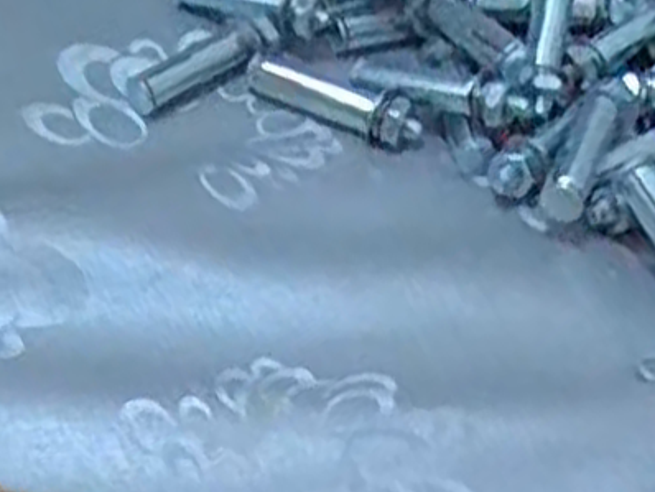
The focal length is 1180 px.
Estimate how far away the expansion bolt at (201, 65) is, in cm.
36.1
